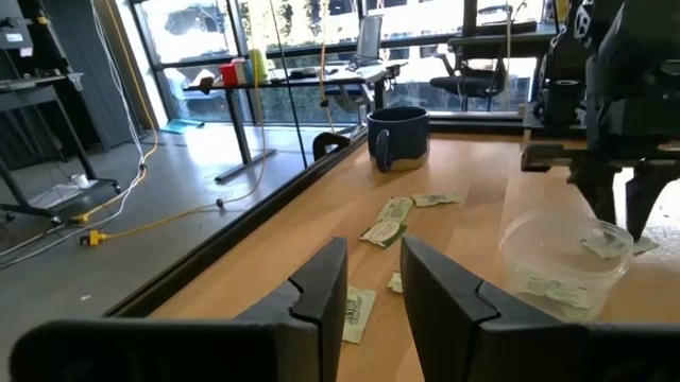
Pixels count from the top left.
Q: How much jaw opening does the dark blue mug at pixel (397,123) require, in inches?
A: 4.0 in
